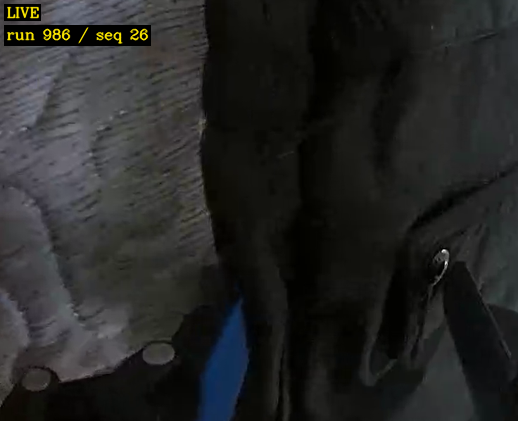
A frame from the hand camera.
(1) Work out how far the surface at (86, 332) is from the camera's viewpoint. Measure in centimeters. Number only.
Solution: 13.7
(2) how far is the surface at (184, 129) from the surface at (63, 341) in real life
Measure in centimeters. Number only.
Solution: 8.4
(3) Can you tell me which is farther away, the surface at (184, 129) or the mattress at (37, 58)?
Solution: surface at (184, 129)
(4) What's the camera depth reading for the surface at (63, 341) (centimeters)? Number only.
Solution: 13.1
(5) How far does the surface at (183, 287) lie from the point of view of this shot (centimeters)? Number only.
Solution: 16.0
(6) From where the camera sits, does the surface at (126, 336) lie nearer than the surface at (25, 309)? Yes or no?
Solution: No
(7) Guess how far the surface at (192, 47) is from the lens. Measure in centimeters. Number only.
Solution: 14.2
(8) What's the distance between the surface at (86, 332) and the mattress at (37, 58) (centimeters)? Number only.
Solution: 8.8
